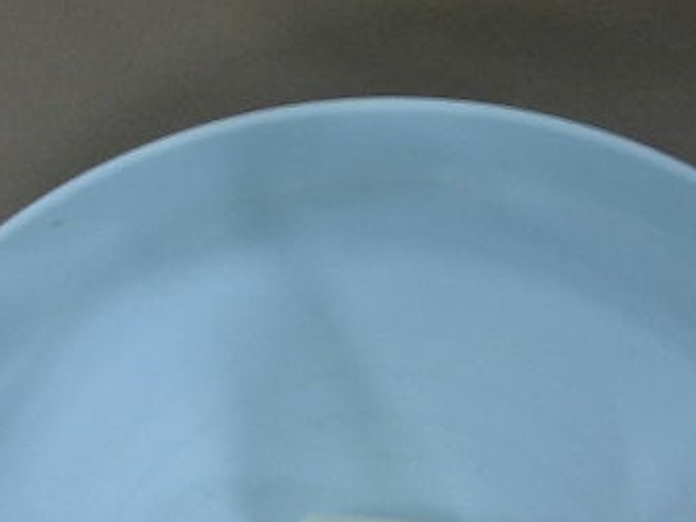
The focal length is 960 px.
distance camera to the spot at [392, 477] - 16 cm
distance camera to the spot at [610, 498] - 15 cm
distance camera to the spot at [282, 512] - 16 cm
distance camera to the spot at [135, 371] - 15 cm
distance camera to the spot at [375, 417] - 15 cm
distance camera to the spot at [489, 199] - 15 cm
